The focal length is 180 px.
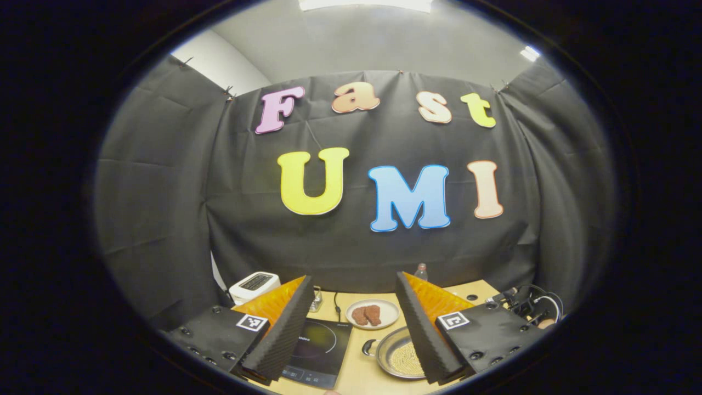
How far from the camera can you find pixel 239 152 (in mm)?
858

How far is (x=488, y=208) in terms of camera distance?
0.674 m

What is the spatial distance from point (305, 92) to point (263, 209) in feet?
2.642

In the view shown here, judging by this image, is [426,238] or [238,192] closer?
[426,238]

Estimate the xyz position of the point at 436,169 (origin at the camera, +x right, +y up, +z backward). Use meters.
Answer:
(0.388, 0.155, -0.718)

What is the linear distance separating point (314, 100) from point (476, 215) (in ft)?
3.606

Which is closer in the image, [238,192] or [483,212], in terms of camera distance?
[483,212]

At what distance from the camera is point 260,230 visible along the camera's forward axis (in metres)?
0.816

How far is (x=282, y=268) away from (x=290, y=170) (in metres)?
0.579

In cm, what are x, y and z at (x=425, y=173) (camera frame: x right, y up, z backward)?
(33.6, 13.6, -72.6)

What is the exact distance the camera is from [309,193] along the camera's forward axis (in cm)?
80.4

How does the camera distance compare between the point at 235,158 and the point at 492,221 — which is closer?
the point at 492,221

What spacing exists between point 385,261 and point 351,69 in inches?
83.30

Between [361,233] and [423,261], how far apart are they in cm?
34.0

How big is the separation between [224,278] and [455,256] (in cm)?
141.9

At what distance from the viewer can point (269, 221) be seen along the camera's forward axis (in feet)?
2.663

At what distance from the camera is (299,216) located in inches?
31.38

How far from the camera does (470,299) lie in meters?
0.518

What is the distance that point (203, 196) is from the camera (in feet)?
2.583

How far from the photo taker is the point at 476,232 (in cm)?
67.8

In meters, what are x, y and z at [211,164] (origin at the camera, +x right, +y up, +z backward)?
(-0.901, 0.257, -0.848)
